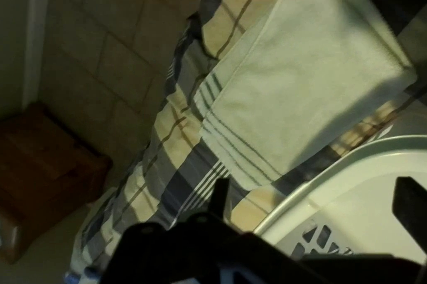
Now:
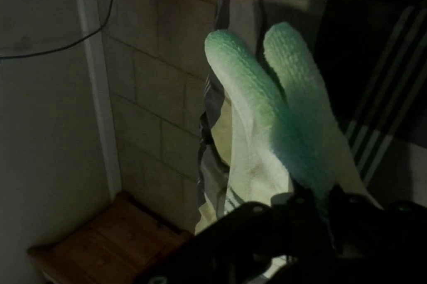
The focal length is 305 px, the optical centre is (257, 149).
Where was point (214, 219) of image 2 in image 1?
[183, 104]
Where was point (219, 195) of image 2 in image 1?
[197, 78]
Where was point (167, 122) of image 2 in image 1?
[112, 37]
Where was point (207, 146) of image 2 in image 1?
[194, 41]
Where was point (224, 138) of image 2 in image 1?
[213, 34]
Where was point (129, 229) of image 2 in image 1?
[41, 141]
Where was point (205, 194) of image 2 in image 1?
[180, 81]
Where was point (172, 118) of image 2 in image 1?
[119, 34]
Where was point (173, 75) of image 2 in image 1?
out of view
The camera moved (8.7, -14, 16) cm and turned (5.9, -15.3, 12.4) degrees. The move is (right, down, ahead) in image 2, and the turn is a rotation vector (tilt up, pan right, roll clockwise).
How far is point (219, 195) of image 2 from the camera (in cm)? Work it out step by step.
Match in image 1: (197, 78)
Lens distortion: small
Corrected for the turn = (197, 78) rotated by (-5.9, 15.3, -12.4) degrees = (269, 117)
Parallax in y = 117 - 195 = -78 px
Pixels from centre = 117 - 149 = -32 px
Depth = (focal length × move down - pixels from centre × move ahead) / parallax = (305 × (-14) - (-32) × 16) / (-78) = (-4270 - (-512)) / (-78) = -3758 / (-78) = 48.2 cm
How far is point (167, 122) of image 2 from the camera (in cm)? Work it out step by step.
Match in image 1: (112, 37)
Lens distortion: small
Corrected for the turn = (112, 37) rotated by (-5.9, 15.3, -12.4) degrees = (190, 101)
Parallax in x = 190 - 167 = 23 px
Pixels from centre = 190 - 257 = -67 px
Depth = (focal length × move right - pixels from centre × move ahead) / parallax = (305 × 8.7 - (-67) × 16) / 23 = (2653.5 - (-1072)) / 23 = 3725.5 / 23 = 162.0 cm
